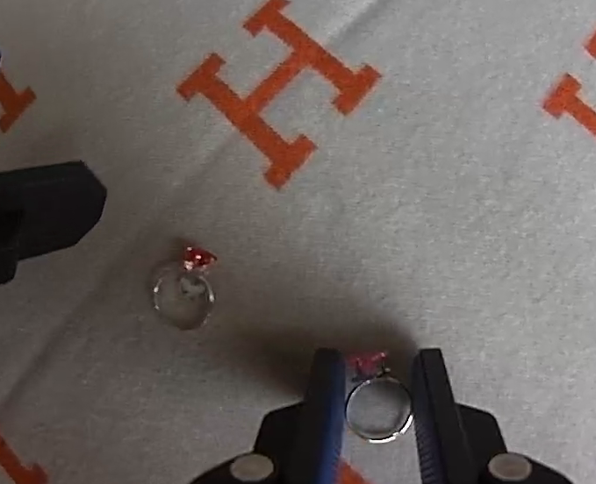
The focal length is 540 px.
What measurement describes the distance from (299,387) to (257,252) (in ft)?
0.118

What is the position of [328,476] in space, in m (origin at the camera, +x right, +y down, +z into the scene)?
(0.004, 0.040, 0.085)

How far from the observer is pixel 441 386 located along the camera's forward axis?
10.3cm

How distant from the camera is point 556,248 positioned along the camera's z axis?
0.131m

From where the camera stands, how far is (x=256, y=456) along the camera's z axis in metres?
0.083

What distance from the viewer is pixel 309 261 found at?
0.137m

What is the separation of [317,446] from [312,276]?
0.185 ft

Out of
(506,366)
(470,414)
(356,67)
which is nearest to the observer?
(470,414)

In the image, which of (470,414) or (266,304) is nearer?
(470,414)

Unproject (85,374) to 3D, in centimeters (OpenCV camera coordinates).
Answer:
(-5.9, 3.6, 13.7)

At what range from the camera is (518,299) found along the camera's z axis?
5.10 inches

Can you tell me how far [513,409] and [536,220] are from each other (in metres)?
0.051

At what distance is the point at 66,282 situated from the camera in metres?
0.143

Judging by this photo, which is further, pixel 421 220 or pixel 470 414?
pixel 421 220

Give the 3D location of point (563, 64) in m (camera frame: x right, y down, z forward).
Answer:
(0.079, -0.054, 0.142)

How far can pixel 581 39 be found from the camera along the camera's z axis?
143mm

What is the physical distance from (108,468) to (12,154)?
0.099 metres

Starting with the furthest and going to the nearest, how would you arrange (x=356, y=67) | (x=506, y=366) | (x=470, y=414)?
(x=356, y=67), (x=506, y=366), (x=470, y=414)

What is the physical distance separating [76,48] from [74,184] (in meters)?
0.094

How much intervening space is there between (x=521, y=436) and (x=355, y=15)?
0.129 metres

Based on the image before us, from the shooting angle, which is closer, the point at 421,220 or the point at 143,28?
the point at 421,220

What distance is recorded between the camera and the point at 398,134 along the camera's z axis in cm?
14.2

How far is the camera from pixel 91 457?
13.2 cm
